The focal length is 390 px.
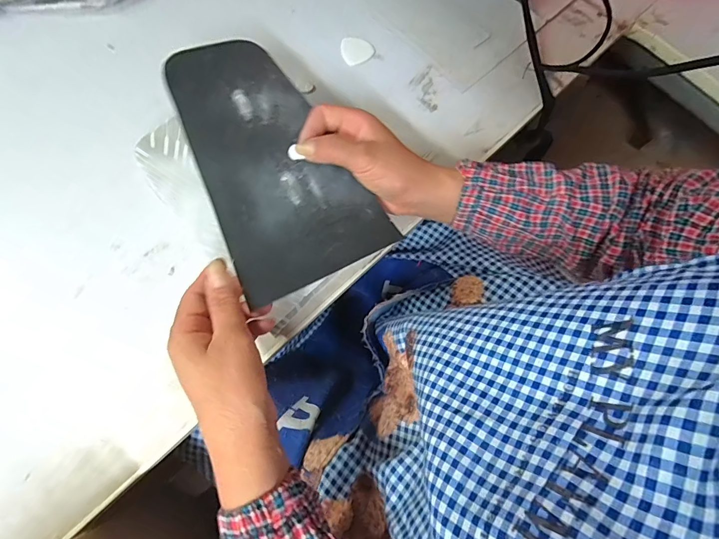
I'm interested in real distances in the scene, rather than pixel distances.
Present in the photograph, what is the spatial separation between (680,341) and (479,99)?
38.6cm

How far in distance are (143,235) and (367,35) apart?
0.371 m

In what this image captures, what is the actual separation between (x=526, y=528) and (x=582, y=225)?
252 millimetres

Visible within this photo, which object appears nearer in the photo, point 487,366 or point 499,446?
point 499,446

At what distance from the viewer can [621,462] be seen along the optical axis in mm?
182

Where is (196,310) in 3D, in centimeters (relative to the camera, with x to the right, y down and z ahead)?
(-11.9, 3.0, 28.9)

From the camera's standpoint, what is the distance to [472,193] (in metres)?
0.343

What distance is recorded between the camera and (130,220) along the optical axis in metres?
0.415

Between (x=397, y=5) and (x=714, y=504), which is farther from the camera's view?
(x=397, y=5)

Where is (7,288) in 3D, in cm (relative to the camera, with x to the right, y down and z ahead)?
(-37.0, 2.0, 41.6)

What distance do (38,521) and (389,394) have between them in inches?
12.62

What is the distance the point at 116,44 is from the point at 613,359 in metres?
0.604

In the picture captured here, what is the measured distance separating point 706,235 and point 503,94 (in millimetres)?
308

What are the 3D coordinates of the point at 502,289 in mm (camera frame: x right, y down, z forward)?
(155, 21, 429)

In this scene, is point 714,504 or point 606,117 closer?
point 714,504

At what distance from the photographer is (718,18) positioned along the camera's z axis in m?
0.553

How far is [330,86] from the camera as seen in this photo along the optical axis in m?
0.486

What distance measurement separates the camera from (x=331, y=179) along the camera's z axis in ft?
1.122

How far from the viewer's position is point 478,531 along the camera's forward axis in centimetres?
18.8

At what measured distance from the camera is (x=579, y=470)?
0.612 feet

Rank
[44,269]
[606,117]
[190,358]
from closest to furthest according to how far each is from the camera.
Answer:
[190,358], [44,269], [606,117]

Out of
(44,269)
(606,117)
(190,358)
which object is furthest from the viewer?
(606,117)

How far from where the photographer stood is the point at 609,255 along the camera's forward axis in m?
0.331
